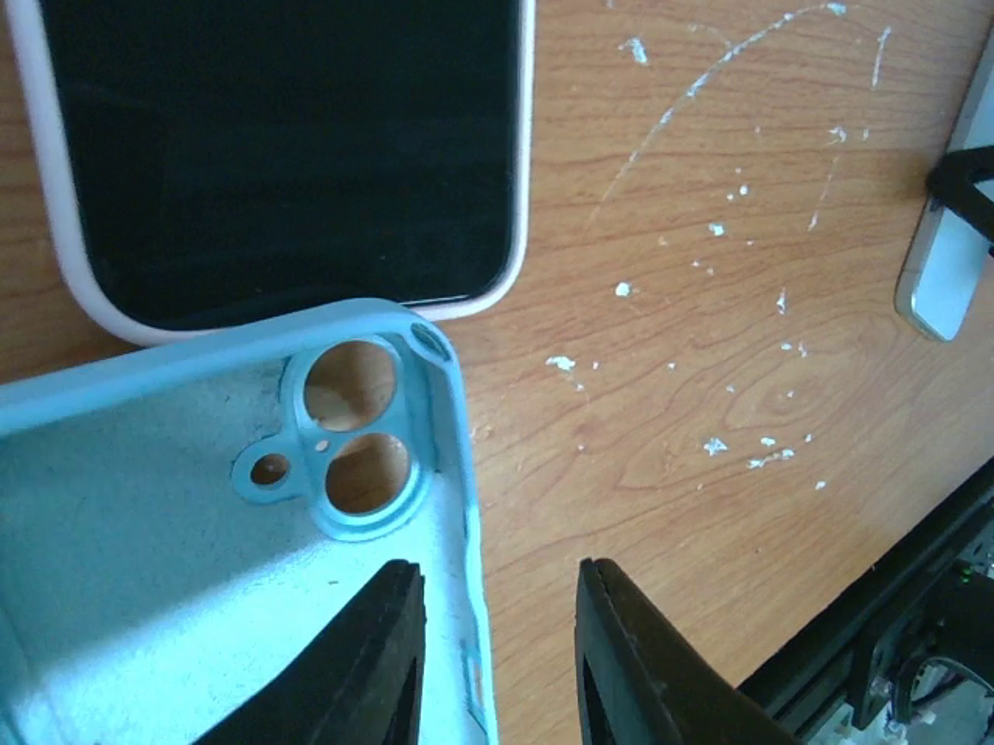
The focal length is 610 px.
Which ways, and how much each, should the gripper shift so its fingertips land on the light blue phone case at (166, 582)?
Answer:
53 mm left, 2 mm up and 0 mm back from the fingertips.
